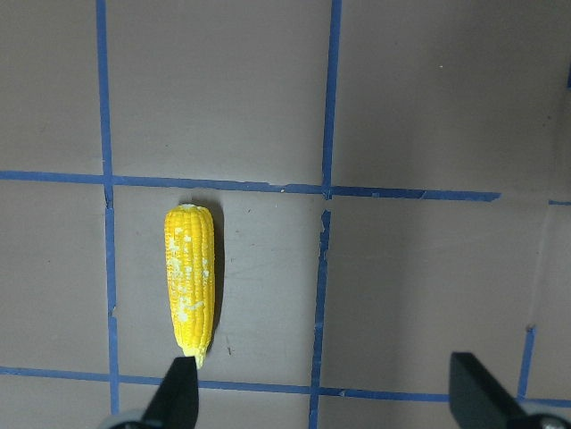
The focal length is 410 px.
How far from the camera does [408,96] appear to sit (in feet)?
1.39

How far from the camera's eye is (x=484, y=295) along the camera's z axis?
460 millimetres

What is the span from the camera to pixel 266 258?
1.515 feet

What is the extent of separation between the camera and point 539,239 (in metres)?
0.45

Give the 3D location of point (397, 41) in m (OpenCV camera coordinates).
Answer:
(0.110, -0.175, 0.414)

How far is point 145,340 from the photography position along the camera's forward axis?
48.5cm

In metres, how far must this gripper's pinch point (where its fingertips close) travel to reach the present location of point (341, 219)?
0.30

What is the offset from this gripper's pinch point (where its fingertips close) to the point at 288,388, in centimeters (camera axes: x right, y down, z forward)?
(-1.2, 14.6, 32.9)

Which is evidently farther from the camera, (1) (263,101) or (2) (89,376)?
(2) (89,376)

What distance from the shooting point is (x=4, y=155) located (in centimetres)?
45.0

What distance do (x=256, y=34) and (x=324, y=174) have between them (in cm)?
15.8

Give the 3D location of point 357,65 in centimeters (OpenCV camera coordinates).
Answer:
(7.0, -15.3, 42.0)

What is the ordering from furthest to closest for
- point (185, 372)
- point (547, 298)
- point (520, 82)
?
point (547, 298) → point (520, 82) → point (185, 372)

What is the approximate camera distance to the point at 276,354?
18.98 inches

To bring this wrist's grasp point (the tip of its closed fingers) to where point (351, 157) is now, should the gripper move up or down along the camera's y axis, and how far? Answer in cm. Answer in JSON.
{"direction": "up", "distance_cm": 11.9}

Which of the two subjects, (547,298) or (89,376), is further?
(89,376)

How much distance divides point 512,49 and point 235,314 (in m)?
0.40

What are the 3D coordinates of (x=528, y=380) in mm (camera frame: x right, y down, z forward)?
(278, 189, 476)

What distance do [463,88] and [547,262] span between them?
0.691ft

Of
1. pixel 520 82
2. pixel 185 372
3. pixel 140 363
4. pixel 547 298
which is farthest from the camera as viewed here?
pixel 140 363

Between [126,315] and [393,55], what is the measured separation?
1.343 feet

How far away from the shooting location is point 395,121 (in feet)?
1.41

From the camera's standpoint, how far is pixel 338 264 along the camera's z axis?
1.507 ft

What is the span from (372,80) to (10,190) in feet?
1.35

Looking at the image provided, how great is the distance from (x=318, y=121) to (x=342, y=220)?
10.9 centimetres

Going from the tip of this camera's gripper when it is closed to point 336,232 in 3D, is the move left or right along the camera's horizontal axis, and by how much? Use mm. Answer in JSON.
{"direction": "right", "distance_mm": 41}

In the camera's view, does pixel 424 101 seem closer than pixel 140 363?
Yes
